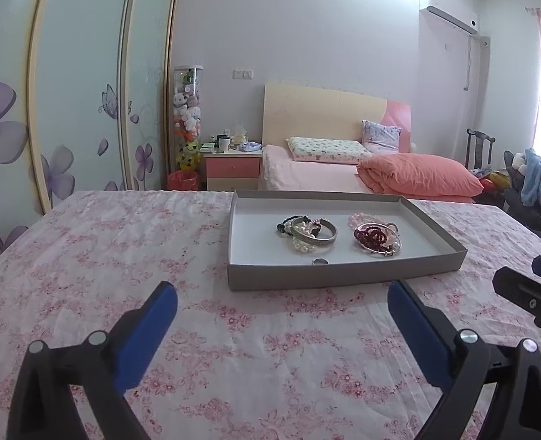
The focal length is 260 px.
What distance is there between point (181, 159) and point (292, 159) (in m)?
0.94

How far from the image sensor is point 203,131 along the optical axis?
215.1 centimetres

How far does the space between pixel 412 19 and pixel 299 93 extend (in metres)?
1.56

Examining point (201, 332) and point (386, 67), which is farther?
point (386, 67)

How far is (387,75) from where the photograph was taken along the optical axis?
2.01m

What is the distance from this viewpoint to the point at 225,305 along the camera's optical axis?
0.24m

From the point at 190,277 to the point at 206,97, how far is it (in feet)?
6.99

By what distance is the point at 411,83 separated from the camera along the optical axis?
2.05 metres

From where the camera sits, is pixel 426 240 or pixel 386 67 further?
pixel 386 67

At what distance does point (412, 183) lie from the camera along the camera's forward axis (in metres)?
1.15

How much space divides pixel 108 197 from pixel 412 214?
59.9 cm

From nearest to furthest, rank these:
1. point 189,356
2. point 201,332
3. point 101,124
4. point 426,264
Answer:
point 189,356 → point 201,332 → point 426,264 → point 101,124

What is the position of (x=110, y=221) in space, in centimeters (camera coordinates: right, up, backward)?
(-26.8, -0.4, -36.8)

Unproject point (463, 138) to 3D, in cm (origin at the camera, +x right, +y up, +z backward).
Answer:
(234.1, 98.0, -234.6)

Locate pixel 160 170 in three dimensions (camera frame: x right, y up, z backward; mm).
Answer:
(-948, 419, -2034)

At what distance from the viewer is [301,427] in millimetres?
134

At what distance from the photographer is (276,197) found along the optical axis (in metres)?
0.43

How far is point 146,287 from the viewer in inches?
9.87

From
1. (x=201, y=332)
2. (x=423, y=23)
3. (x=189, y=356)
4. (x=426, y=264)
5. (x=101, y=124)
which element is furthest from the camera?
(x=423, y=23)

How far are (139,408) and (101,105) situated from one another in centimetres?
138.2

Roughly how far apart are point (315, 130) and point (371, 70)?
84.2 centimetres

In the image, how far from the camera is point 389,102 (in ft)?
6.83

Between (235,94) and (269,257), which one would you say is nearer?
(269,257)
